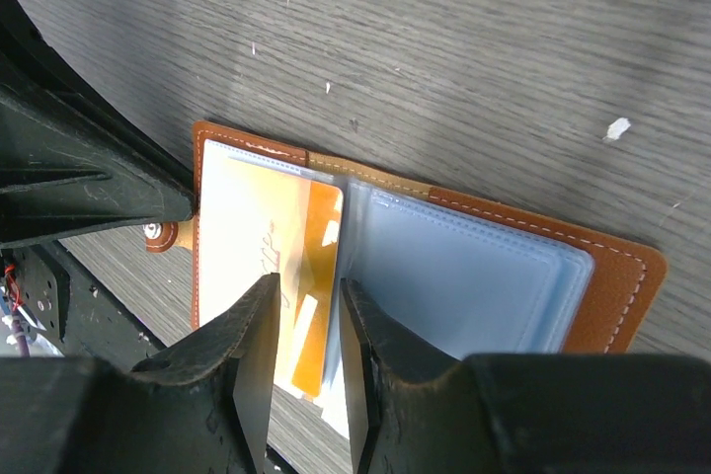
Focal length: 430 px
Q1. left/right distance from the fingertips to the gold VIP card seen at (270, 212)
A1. Left by 0.013 meters.

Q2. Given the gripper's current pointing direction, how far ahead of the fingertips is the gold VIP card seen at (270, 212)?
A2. 0.024 meters.

